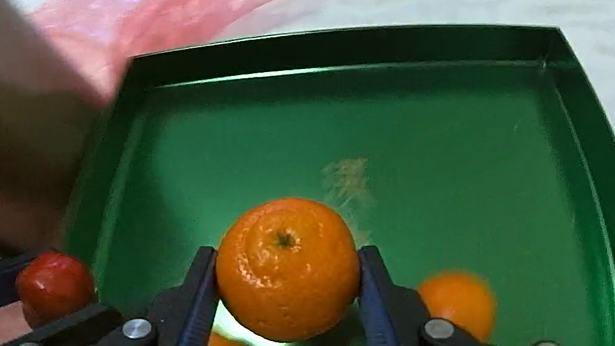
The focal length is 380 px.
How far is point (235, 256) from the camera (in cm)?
10.4
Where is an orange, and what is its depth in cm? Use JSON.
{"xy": [289, 265], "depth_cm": 9.8}
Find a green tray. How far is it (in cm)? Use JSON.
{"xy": [468, 147], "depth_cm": 19.9}
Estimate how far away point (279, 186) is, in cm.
20.8
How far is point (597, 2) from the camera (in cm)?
23.2
